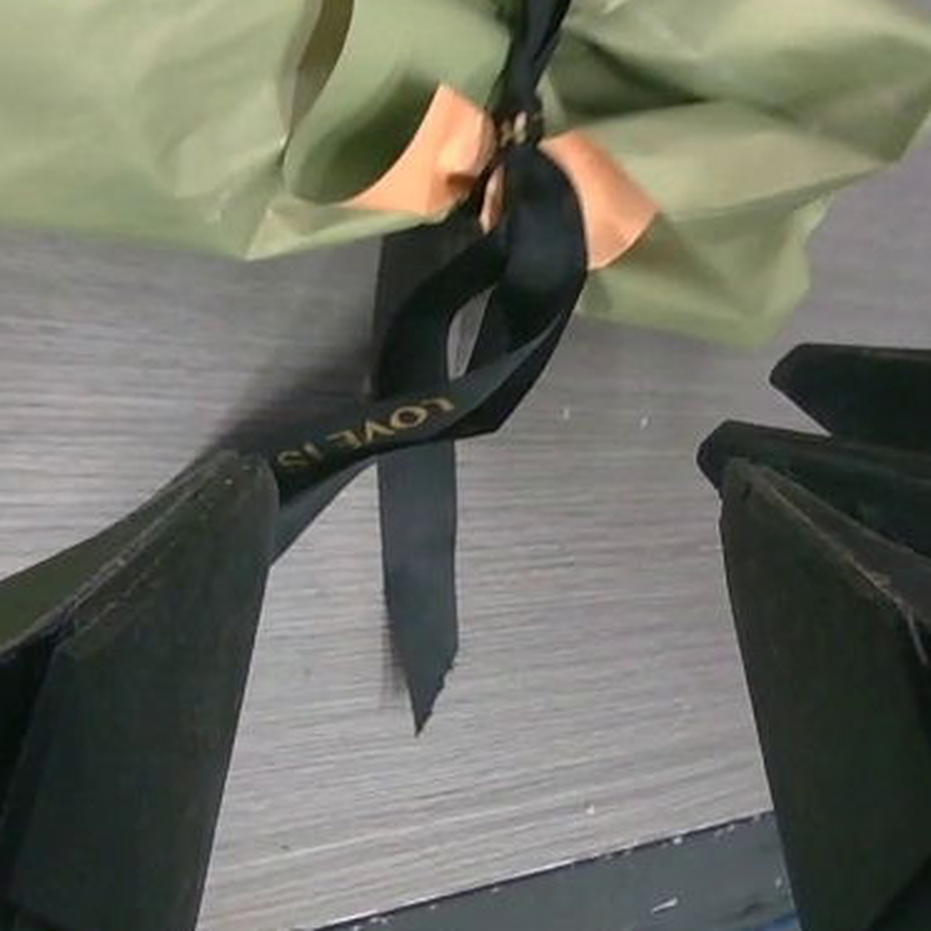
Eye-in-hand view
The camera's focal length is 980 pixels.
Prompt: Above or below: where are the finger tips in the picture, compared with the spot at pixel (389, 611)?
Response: above

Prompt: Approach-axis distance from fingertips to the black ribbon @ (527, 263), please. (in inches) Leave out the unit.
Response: 3.6

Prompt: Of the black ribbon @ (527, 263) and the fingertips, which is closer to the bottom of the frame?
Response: the fingertips

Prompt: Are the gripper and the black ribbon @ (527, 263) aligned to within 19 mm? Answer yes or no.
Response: no

